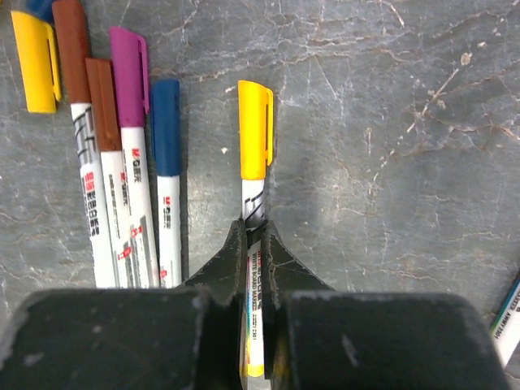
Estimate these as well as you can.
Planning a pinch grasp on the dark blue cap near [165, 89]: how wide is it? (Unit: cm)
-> 1.2cm
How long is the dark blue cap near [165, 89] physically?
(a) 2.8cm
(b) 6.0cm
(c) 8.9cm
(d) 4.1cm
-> (d)
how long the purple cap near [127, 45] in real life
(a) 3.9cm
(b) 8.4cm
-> (a)
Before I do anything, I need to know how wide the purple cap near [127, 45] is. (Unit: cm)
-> 1.4cm
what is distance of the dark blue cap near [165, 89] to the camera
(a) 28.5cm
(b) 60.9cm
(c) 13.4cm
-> (c)
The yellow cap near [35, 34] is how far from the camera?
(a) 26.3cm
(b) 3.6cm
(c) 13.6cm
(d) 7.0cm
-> (c)
